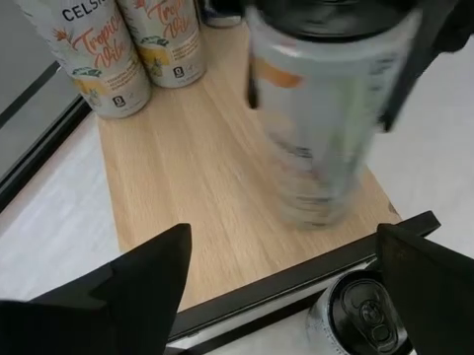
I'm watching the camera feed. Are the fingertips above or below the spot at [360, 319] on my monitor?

The fingertips appear above the spot at [360, 319] in the picture.

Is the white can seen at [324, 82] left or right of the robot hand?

Right for the white can seen at [324, 82].

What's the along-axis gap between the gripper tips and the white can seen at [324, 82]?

Approximately 0.005 m.

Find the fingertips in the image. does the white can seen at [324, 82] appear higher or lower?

In the image, the white can seen at [324, 82] appears higher than the fingertips.

